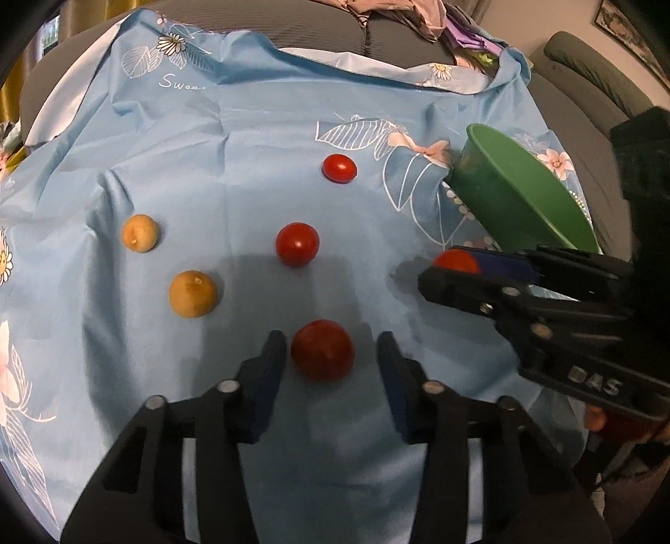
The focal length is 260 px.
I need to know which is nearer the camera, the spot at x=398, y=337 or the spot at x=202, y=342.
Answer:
the spot at x=202, y=342
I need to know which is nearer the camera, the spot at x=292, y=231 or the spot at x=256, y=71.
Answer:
the spot at x=292, y=231
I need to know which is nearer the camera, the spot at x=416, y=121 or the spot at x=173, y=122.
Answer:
the spot at x=173, y=122
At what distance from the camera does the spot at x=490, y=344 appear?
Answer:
152 mm
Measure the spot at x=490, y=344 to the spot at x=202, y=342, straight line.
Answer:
184 mm
